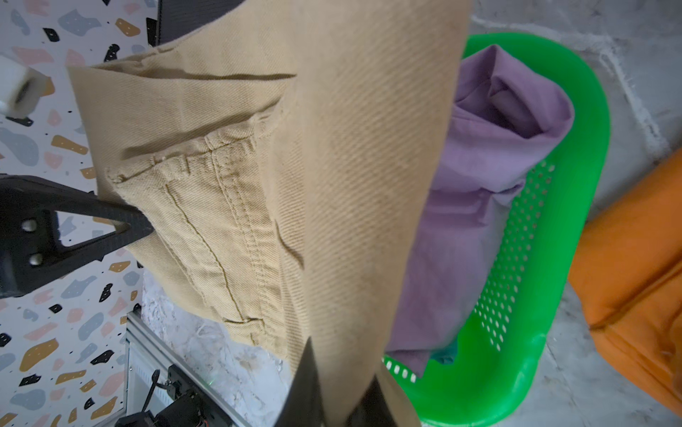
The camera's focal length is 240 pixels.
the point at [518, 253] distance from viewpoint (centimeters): 17.4
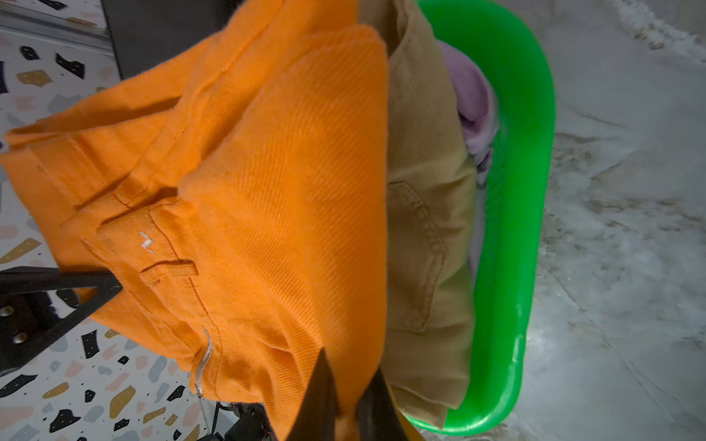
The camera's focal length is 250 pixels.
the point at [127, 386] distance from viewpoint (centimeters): 59.5
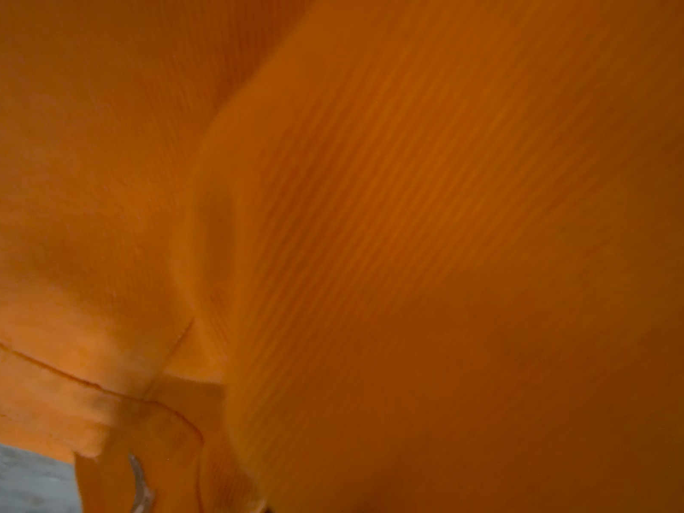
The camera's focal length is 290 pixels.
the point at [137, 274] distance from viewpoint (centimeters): 8.9
